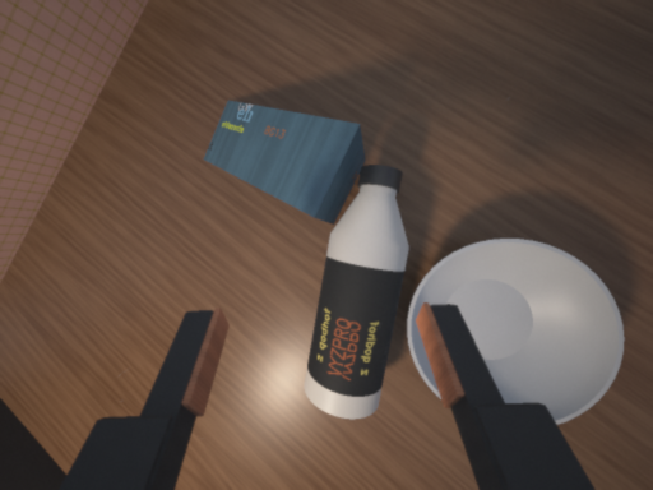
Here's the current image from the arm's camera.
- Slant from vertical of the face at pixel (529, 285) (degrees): 56 degrees
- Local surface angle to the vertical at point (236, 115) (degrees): 65 degrees
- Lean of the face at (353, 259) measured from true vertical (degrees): 77 degrees
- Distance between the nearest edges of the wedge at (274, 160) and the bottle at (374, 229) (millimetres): 5 mm
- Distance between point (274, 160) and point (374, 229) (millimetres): 88 mm
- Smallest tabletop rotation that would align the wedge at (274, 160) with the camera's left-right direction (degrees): 27 degrees
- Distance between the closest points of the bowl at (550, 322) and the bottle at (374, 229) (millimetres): 8 mm
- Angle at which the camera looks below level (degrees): 78 degrees
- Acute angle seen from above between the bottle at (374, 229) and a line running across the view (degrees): 80 degrees
